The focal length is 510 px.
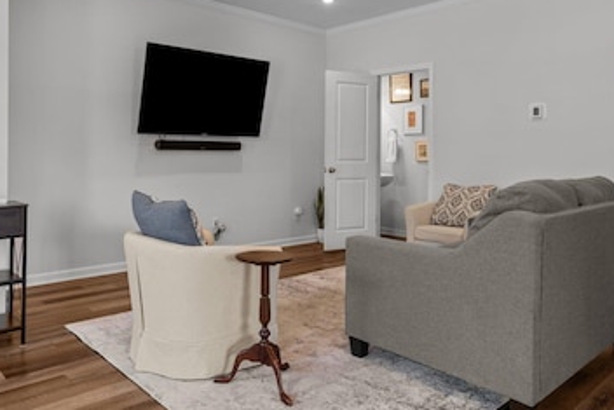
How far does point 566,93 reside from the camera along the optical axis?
464 cm

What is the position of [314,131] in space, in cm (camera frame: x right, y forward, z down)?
(9, 652, -96)

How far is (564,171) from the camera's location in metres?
4.69

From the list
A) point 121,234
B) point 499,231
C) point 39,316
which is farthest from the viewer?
point 121,234

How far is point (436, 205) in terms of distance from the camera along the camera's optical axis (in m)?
5.17

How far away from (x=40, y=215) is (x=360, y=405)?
3206mm

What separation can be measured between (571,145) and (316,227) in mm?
3097

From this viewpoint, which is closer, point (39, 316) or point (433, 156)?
point (39, 316)

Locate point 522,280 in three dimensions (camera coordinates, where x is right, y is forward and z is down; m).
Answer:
(0.88, 2.22, 0.30)

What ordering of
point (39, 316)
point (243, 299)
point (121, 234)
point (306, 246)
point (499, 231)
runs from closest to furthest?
point (499, 231)
point (243, 299)
point (39, 316)
point (121, 234)
point (306, 246)

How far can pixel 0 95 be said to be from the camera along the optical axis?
3027 millimetres

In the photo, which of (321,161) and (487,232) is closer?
(487,232)

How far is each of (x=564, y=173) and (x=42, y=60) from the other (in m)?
4.65

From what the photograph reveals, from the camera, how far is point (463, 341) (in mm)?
2440

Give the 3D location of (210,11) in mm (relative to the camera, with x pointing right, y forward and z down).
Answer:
(-1053, 5294, -2101)

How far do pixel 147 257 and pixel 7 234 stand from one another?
0.94m

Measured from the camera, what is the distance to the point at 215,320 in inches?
104

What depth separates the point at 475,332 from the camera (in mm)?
2390

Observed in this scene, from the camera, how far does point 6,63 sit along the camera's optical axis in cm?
304

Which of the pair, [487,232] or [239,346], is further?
[239,346]

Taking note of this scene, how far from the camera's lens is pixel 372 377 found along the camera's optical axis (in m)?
2.73

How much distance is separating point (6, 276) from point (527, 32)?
4.72 m

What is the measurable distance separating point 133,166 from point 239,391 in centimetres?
294
